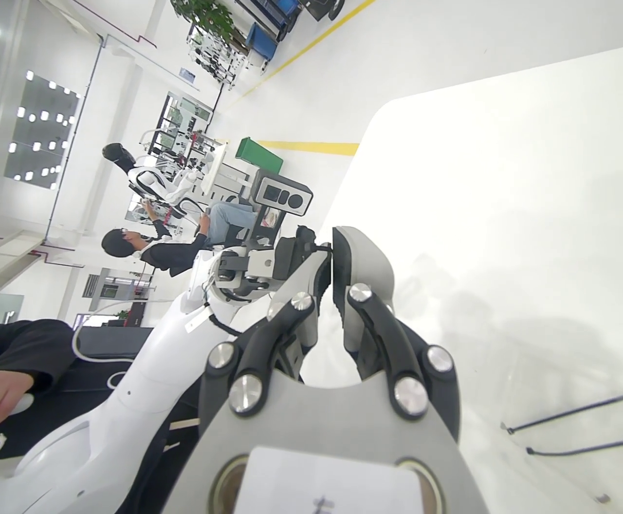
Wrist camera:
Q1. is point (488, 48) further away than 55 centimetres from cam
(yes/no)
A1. Yes.

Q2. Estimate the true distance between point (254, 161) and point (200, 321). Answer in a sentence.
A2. In the real scene, point (254, 161) and point (200, 321) are separated by 243.6 centimetres, point to point.

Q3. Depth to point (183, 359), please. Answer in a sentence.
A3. The range from the camera to point (183, 359) is 27.5 centimetres.

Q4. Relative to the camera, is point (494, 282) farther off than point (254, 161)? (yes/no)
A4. No.

